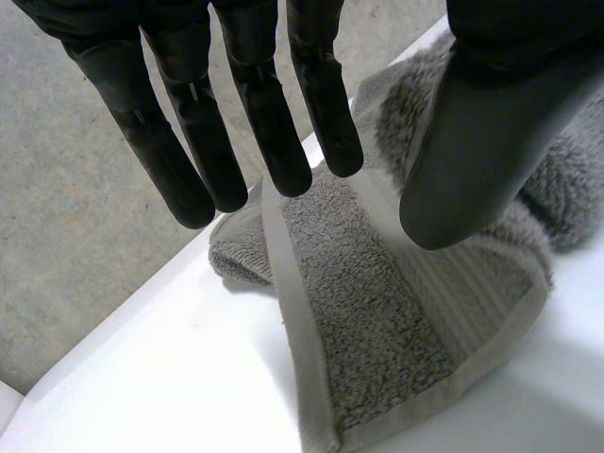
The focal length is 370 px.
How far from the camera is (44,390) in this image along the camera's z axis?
52.9 cm

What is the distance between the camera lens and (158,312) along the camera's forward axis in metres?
0.442

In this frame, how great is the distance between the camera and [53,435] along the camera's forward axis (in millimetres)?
353

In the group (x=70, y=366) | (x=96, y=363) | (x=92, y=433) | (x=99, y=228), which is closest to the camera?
(x=92, y=433)

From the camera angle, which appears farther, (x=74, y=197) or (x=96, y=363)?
(x=74, y=197)

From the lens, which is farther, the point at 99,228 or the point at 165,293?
the point at 99,228

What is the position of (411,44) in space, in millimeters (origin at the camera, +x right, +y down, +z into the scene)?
(245, -419, 833)

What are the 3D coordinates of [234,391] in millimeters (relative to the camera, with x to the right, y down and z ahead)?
(-39, 93, 212)

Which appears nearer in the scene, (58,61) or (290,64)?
(58,61)

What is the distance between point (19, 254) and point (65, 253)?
0.064 meters

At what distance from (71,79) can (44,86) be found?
0.039 metres

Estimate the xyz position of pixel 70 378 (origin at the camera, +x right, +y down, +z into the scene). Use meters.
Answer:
(-0.298, 0.192, 0.471)

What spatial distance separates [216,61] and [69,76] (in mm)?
242

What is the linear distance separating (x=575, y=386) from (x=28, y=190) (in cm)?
71.5

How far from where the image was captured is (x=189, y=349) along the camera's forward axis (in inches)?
11.71

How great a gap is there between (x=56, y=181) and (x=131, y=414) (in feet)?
1.573

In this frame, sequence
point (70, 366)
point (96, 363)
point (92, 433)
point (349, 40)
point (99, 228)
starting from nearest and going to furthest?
point (92, 433) < point (96, 363) < point (70, 366) < point (99, 228) < point (349, 40)

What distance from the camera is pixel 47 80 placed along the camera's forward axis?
1.904ft

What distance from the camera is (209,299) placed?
357mm

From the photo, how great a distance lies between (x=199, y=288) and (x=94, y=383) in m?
0.147

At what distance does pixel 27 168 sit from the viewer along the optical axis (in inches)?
22.98

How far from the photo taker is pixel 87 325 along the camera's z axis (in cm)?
64.1

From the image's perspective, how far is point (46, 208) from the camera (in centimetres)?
59.9
